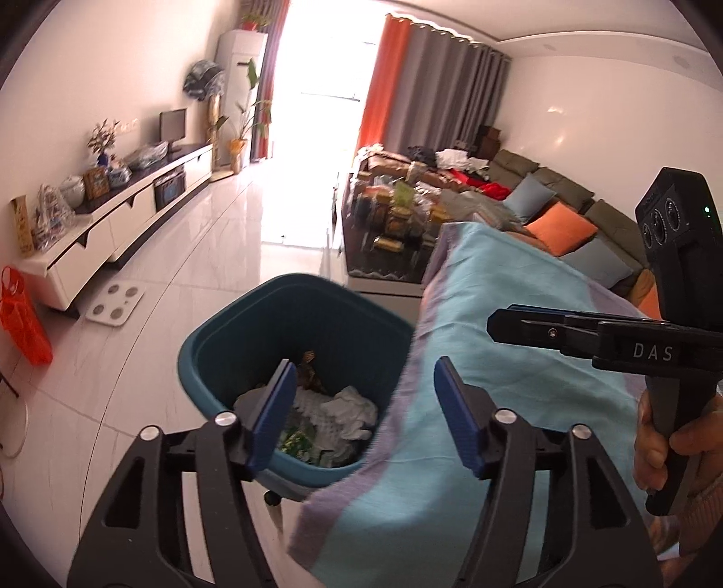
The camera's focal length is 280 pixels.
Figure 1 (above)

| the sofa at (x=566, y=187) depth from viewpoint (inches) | 66.1 |
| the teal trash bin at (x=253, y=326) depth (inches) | 9.7 |
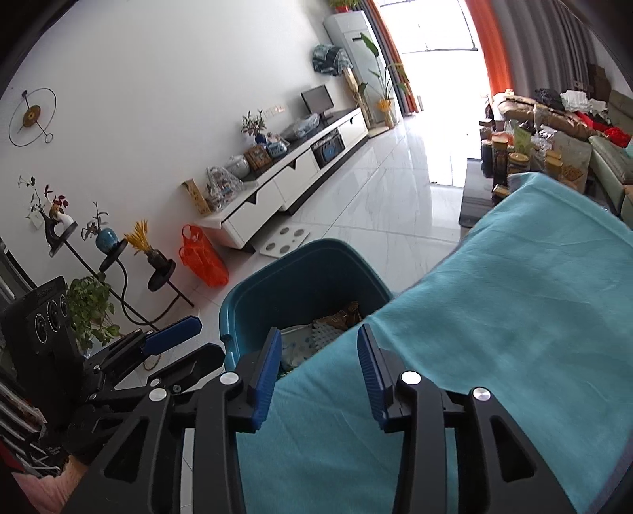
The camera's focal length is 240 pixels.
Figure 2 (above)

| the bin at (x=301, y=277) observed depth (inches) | 13.5 |
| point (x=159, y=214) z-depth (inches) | 54.0 |
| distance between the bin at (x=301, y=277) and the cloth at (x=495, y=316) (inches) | 10.2 |
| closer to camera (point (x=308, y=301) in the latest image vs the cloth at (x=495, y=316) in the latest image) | cloth at (x=495, y=316) in the latest image |
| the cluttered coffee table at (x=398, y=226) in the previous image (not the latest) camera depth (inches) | 39.4 |
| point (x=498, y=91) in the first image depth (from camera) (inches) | 104.5 |
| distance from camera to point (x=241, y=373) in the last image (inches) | 3.3 |
